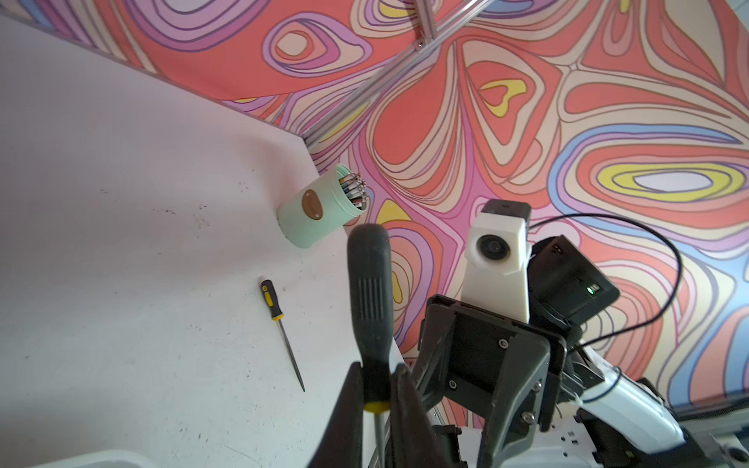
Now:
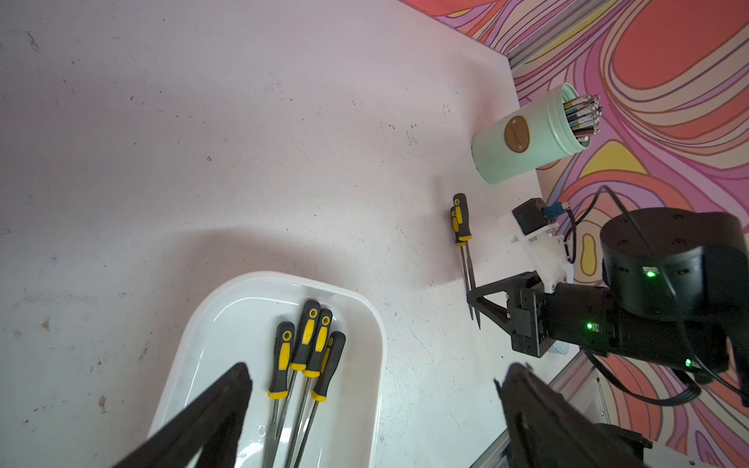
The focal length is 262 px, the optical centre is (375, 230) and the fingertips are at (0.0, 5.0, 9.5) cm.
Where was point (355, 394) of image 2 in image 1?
out of view
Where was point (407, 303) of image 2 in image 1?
[216, 412]
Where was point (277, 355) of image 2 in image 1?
out of view
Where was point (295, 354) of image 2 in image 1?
out of view
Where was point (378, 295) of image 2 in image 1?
[167, 425]
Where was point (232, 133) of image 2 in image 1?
out of view
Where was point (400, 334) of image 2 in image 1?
[210, 457]
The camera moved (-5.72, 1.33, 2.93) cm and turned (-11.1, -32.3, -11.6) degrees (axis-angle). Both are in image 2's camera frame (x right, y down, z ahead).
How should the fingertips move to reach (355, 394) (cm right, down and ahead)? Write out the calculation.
Match in image 1: out of view, so can't triangulate
Estimated depth ≈ 27.0 cm
Right of the camera ≈ -2.1 cm
Down from the camera ≈ 15.9 cm
Offset = (right, down, depth) - fingertips = (-2.1, 15.9, 27.0) - (0.0, 5.0, 9.5) = (-2.1, 10.9, 17.5) cm
Between the fingers? no
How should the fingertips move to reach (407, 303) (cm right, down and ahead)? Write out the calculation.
Match in image 1: (216, 412)
Lens distortion: small
With the camera's turn undone = (216, 412) rotated by (11.1, 32.3, 11.6) degrees = (365, 310)
Parallax in x = 365 - 407 = -42 px
Pixels from centre = 365 - 375 = -10 px
Depth = (focal length · move right - pixels from centre · move ahead) / parallax = (262 · (-5.72) - (-10) · 2.93) / (-42) = (-1498.64 - (-29.3)) / (-42) = -1469.34 / (-42) = 35.0 cm
Right of the camera ≈ 4.3 cm
Down from the camera ≈ 9.1 cm
Offset = (right, down, depth) - fingertips = (4.3, 9.1, 35.0) - (0.0, 5.0, 9.5) = (4.3, 4.1, 25.5) cm
Between the fingers? no
